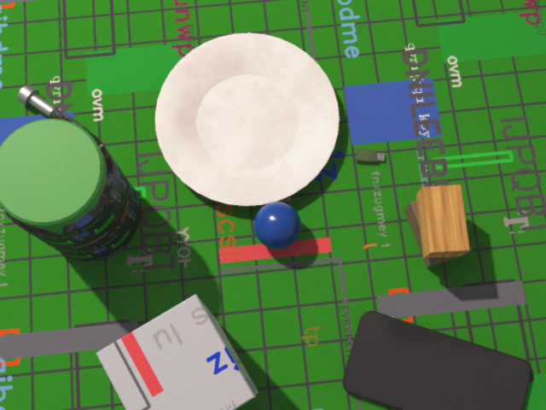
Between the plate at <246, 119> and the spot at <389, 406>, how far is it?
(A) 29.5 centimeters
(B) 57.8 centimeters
A
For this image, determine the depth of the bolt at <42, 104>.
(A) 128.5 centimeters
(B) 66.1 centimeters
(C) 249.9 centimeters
B
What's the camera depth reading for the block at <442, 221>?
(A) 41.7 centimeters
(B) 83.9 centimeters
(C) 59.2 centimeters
C
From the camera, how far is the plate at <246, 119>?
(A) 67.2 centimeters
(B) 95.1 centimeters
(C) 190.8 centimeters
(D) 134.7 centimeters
A
